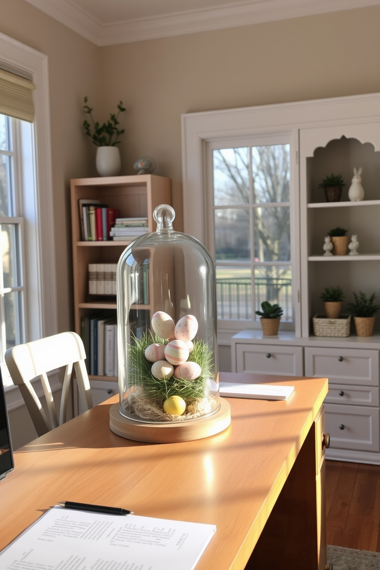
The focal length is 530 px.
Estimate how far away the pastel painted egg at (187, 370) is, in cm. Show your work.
Edges: (174, 370), (201, 370)
Real span parallel to the image plane ≈ 7.4 cm
Apparent span = 201 - 174 = 27 px
Distance from the camera = focal length × real span / apparent span = 530 × 7.4 / 27 = 145.3 cm
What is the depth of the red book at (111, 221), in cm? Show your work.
Edges: (109, 207), (109, 239)
Real span parallel to the image plane ≈ 20.7 cm
Apparent span = 239 - 207 = 32 px
Distance from the camera = focal length × real span / apparent span = 530 × 20.7 / 32 = 342.8 cm
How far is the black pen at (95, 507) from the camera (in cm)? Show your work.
Edges: (58, 504), (132, 513)
Real span parallel to the image plane ≈ 14.8 cm
Apparent span = √((132 - 58)² + (513 - 504)²) = 75 px
Distance from the camera = focal length × real span / apparent span = 530 × 14.8 / 75 = 104.6 cm
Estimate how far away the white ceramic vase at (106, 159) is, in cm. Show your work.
Edges: (108, 146), (108, 176)
Real span parallel to the image plane ≈ 20.2 cm
Apparent span = 176 - 146 = 30 px
Distance from the camera = focal length × real span / apparent span = 530 × 20.2 / 30 = 356.9 cm
